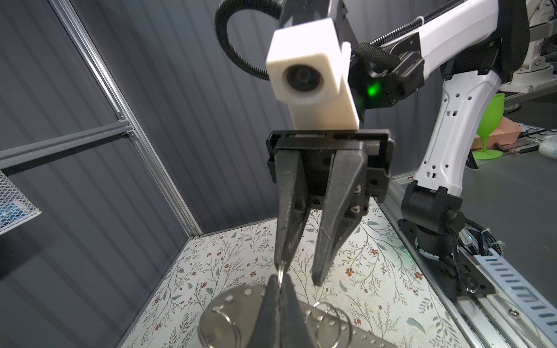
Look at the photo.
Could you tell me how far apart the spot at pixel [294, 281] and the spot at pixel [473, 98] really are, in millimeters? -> About 476 millimeters
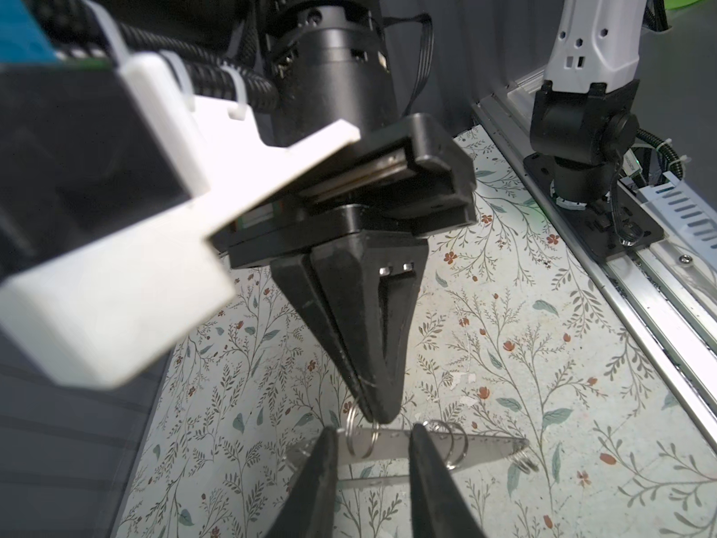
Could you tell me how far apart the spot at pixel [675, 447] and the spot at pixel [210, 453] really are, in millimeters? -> About 532 millimeters
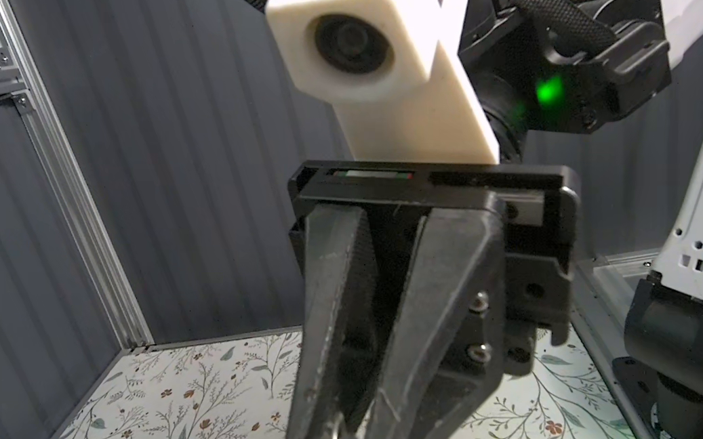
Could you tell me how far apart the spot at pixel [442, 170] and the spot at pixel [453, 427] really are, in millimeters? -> About 75 millimeters
